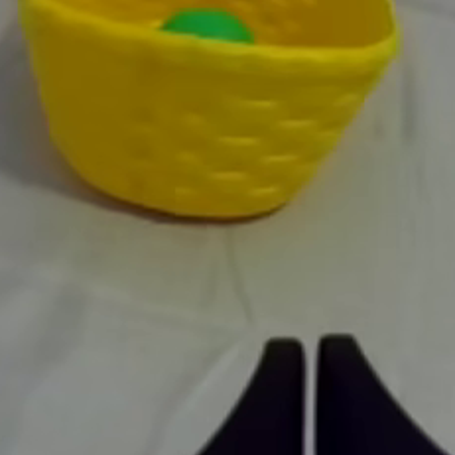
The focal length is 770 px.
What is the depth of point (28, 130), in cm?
44.6
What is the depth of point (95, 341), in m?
0.34
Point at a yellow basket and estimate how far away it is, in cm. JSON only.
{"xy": [197, 121], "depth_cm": 35.6}
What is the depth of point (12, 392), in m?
0.31
